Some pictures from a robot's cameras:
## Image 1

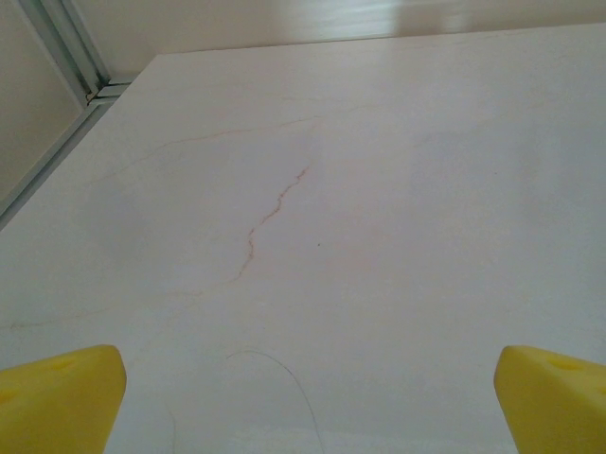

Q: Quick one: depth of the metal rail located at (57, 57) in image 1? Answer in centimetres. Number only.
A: 41.0
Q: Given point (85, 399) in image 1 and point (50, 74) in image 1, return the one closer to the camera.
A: point (85, 399) in image 1
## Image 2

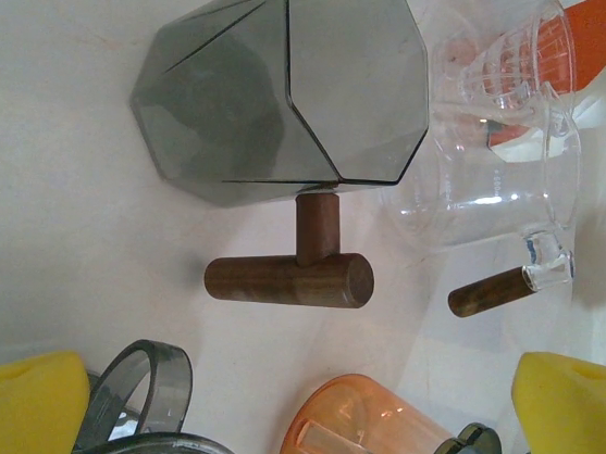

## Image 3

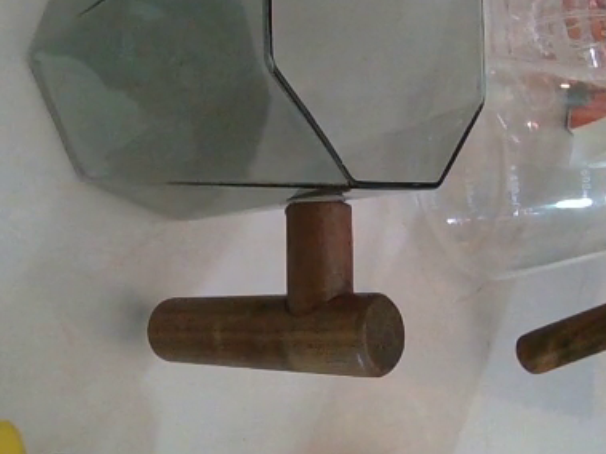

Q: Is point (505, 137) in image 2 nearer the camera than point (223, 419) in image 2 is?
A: No.
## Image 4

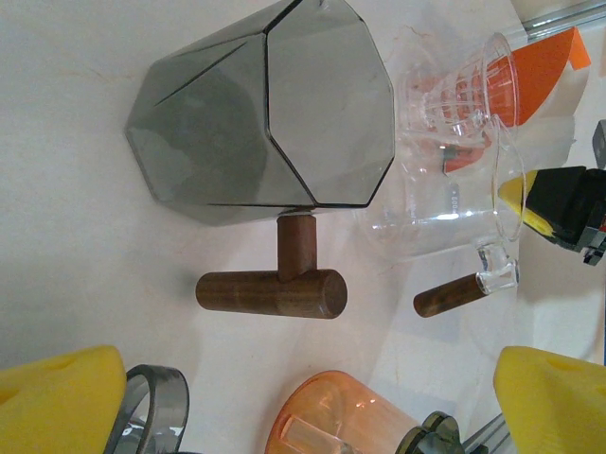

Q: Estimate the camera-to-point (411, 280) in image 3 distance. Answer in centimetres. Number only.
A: 30.7
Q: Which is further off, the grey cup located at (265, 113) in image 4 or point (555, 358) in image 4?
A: grey cup located at (265, 113) in image 4
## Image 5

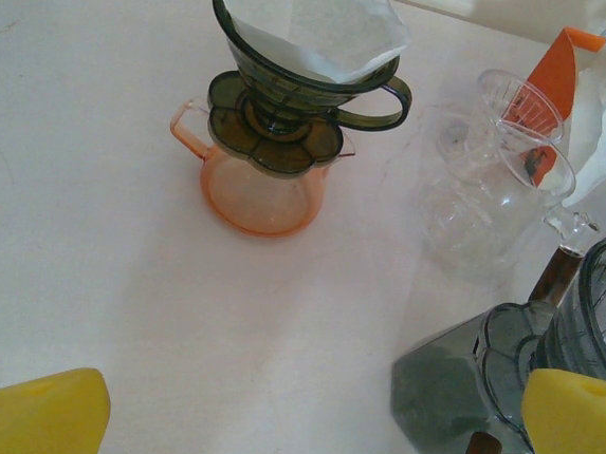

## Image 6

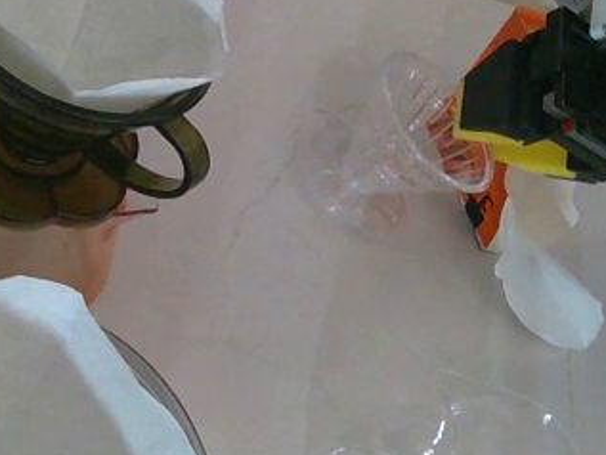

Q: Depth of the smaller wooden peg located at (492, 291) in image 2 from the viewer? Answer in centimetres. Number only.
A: 30.8
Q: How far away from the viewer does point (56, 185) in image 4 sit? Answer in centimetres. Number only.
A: 15.6
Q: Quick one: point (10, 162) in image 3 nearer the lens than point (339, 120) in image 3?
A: No.
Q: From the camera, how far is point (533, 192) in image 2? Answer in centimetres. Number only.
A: 25.4
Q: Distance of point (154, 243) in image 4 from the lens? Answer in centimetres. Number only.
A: 18.7
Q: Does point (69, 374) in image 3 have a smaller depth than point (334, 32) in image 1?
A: Yes.
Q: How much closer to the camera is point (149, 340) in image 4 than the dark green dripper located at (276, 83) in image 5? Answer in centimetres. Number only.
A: 2.9
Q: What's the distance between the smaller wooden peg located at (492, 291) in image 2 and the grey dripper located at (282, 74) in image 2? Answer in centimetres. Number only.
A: 25.0
